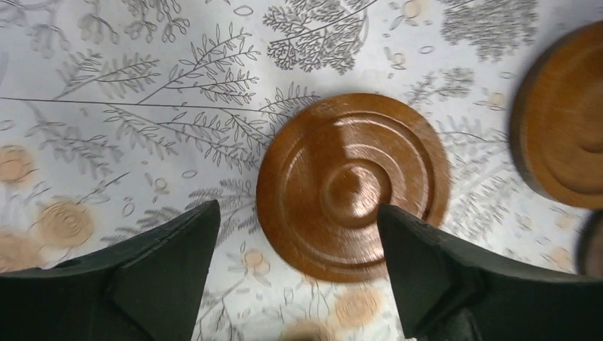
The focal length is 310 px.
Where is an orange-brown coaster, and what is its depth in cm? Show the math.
Location: (355, 158)
Edge pixels: (279, 254), (421, 116)
Span in the image = √((421 - 279)² + (254 - 116)²) = 198 px
Physical span ≈ 10.8 cm
Distance = focal length · physical span / span in the image = 310 · 10.8 / 198 = 16.9 cm
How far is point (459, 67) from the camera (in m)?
0.170
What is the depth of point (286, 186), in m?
0.164
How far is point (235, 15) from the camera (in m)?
0.153
